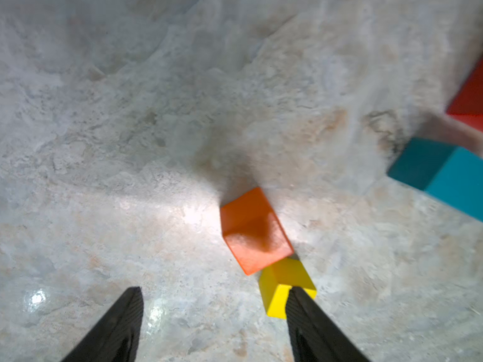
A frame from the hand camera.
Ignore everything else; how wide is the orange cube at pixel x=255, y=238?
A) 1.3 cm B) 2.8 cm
B
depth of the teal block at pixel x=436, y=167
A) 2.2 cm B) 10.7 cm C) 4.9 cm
B
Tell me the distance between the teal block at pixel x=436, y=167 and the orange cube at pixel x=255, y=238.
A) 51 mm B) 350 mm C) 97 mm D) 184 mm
C
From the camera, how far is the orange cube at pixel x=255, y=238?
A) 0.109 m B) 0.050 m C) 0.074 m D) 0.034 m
A
